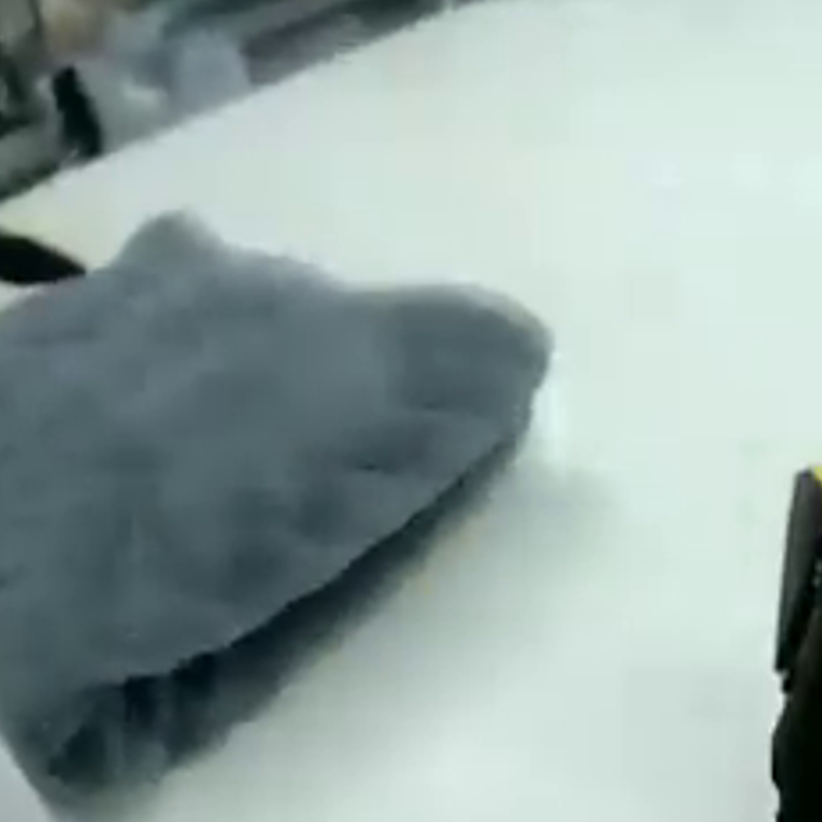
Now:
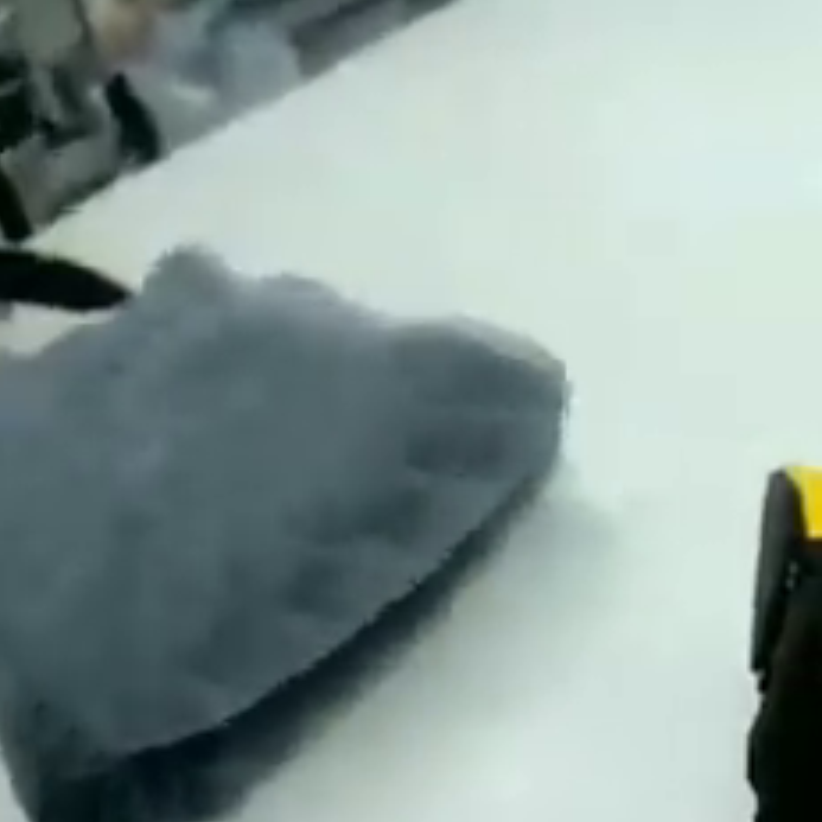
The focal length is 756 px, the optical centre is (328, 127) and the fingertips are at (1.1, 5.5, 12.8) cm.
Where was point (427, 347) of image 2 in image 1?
[429, 305]
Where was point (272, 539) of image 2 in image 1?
[257, 482]
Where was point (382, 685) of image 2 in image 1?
[365, 627]
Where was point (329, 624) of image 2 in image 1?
[328, 551]
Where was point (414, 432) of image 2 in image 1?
[415, 379]
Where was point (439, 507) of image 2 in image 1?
[438, 447]
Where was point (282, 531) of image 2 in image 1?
[268, 475]
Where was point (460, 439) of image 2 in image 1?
[464, 385]
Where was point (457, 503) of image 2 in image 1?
[453, 446]
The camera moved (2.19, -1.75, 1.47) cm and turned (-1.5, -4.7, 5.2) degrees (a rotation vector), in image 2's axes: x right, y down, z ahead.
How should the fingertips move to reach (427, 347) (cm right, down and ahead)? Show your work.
In image 1: (429, 305)
Lens distortion: small
With the camera's turn undone = (429, 305) rotated by (1.5, 4.7, -5.2) degrees = (507, 274)
Shift in x = 507 - 427 = 80 px
Pixels from centre = 507 - 328 = 179 px
Depth = (focal length * move right - pixels from centre * move ahead) / shift = (756 * 2.19 - 179 * 1.47) / 80 = (1655.64 - 263.13) / 80 = 1392.51 / 80 = 17.4 cm
Right of the camera: about 2.4 cm
Down from the camera: about 5.3 cm
From the fingertips = (right, down, depth) - fingertips = (2.4, 5.3, 17.4) - (1.1, 5.5, 12.8) = (1.3, -0.2, 4.6) cm
Is that point where the fingertips would close? no
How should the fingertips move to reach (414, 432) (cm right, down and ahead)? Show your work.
In image 1: (415, 379)
Lens distortion: too large to triangulate
Depth by eye: about 15.7 cm
Right of the camera: about 1.9 cm
Down from the camera: about 6.8 cm
From the fingertips = (right, down, depth) - fingertips = (1.9, 6.8, 15.7) - (1.1, 5.5, 12.8) = (0.8, 1.3, 2.9) cm
Is that point where the fingertips would close? no
